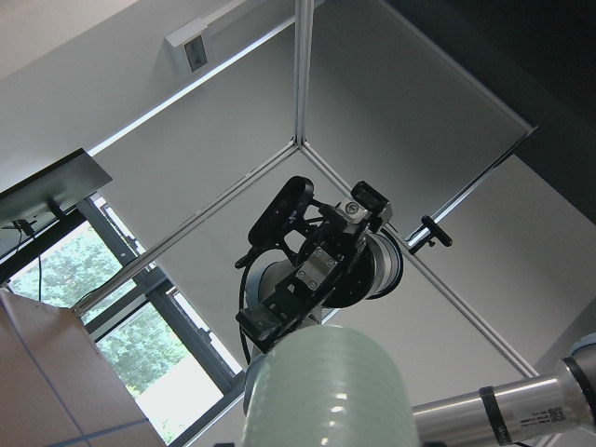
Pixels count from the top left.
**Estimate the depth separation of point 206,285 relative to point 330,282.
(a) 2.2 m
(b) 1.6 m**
a

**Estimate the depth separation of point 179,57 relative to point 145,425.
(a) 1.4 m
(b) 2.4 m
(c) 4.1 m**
a

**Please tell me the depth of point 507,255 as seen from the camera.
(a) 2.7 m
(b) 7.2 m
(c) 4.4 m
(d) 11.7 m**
a

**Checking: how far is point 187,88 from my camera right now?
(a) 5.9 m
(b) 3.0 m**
b

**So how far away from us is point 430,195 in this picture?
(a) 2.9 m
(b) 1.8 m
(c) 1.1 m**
a

